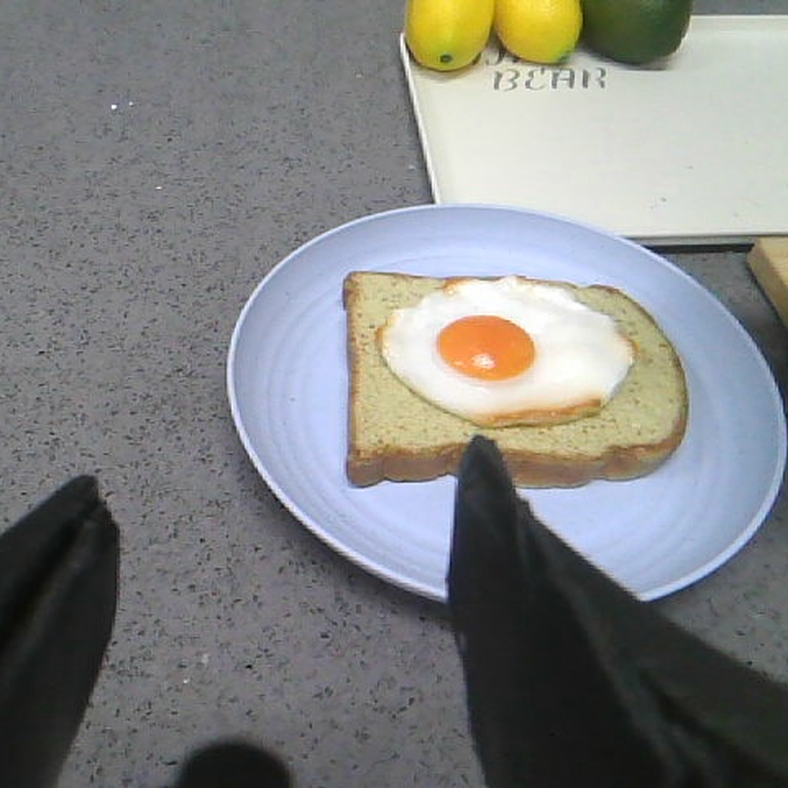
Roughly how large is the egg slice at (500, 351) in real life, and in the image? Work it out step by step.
Actual size ≈ 10.6 cm
Edges: (383, 356), (631, 346)
Size in pixels = √((631 − 383)² + (356 − 346)²) = 248 px
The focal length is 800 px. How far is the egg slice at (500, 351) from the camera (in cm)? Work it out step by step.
Distance = focal length × actual size / size in pixels = 800 × 10.6 / 248 = 34.2 cm
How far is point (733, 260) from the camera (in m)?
0.432
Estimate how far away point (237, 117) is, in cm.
54.2
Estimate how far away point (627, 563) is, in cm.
30.1
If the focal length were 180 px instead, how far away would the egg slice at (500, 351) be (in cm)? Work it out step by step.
Distance = focal length × actual size / size in pixels = 180 × 10.6 / 248 = 7.7 cm
